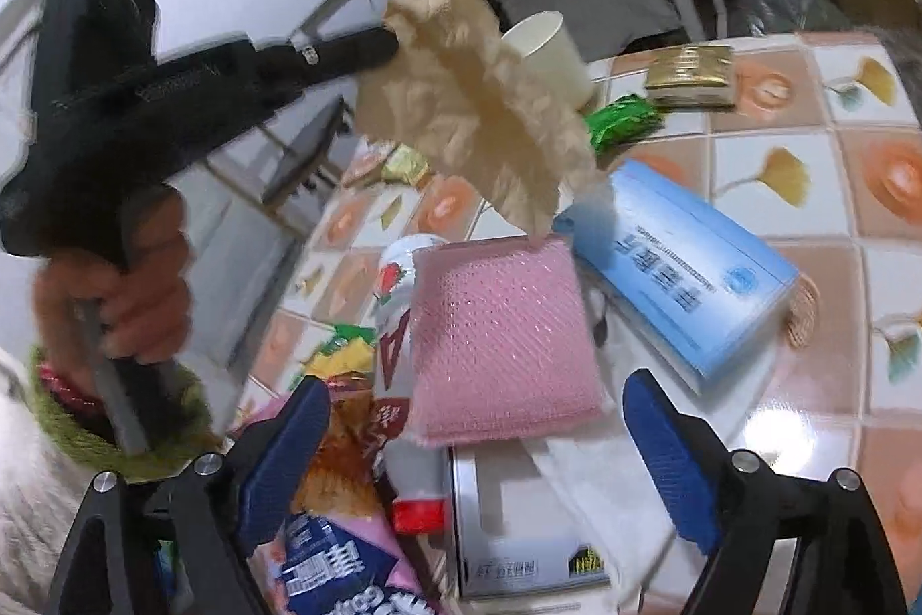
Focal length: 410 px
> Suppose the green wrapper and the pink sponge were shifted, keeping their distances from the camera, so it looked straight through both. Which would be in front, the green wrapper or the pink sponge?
the pink sponge
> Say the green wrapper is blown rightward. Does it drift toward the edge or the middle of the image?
the edge
